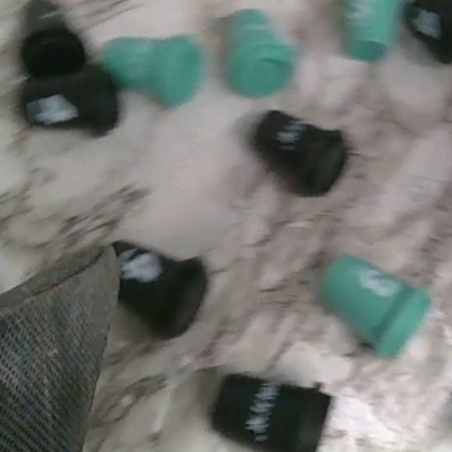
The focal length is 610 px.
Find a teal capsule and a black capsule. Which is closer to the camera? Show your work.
Teal capsule: at (375, 303), depth ≈ 25.2 cm
Black capsule: at (269, 418), depth ≈ 22.5 cm
Comparison: 22.5 < 25.2
Answer: black capsule
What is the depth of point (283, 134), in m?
0.288
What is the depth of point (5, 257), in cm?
27.2
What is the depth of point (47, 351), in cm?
10.9
